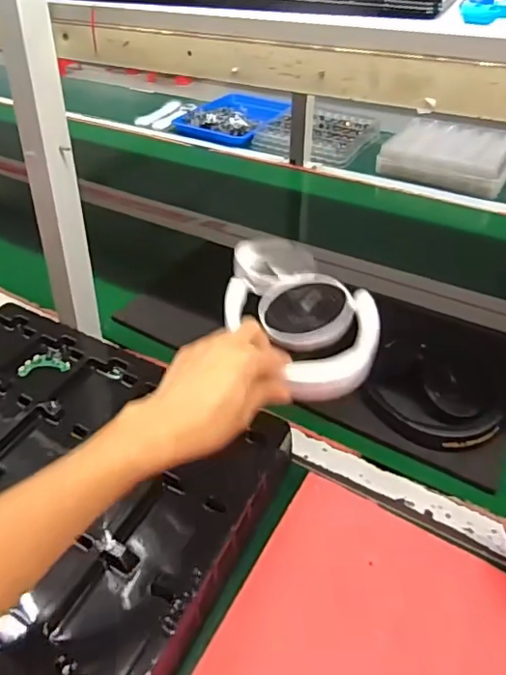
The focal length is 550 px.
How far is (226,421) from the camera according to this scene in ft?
1.509

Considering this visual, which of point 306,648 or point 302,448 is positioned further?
point 302,448

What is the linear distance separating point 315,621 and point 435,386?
0.951ft

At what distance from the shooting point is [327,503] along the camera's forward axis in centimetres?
61.9

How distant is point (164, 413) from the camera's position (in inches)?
17.39

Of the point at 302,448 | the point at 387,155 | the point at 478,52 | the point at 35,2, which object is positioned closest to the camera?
the point at 478,52

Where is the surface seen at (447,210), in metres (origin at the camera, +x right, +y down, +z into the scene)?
(0.431, -0.294, 1.208)

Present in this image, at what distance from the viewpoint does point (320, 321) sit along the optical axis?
573mm

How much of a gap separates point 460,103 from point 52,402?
52.4cm

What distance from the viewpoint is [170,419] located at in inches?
17.27

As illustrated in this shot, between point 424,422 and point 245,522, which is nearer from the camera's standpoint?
point 245,522

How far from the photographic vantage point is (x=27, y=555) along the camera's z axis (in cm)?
41.6

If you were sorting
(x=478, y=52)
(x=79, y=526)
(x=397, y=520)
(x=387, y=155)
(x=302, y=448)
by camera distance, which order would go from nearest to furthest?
1. (x=478, y=52)
2. (x=79, y=526)
3. (x=397, y=520)
4. (x=302, y=448)
5. (x=387, y=155)

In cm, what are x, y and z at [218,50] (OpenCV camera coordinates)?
(-3.1, -26.1, 44.9)

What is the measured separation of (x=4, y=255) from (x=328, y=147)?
0.800 meters

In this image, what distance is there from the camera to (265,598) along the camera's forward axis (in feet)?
1.840

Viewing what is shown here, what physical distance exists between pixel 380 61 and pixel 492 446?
0.451 meters

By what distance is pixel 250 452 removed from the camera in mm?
637

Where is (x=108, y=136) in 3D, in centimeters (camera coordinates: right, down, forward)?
(-38.8, -54.5, 136.3)

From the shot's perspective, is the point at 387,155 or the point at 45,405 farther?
the point at 387,155

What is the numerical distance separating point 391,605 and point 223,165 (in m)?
1.077

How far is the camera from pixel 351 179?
3.996ft

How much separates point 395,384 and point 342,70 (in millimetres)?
407
